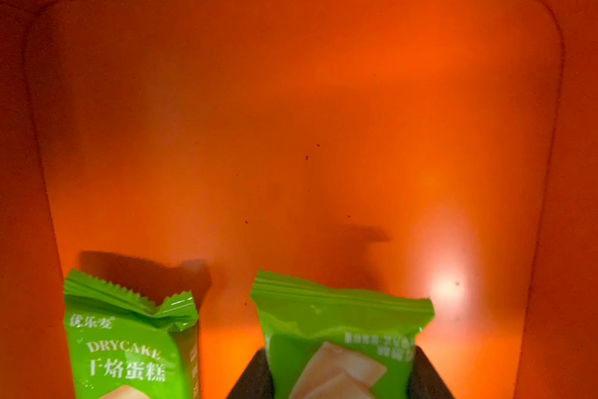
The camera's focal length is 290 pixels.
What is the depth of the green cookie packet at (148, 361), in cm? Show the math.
Physical size: about 4.6 cm
Edge pixels: (70, 361), (197, 361)
Apparent size = 197 - 70 = 127 px
Depth = focal length * physical size / apparent size = 290 * 4.6 / 127 = 10.5 cm
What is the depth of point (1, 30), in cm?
9.6
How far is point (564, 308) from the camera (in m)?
0.088
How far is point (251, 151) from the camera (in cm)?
10.5
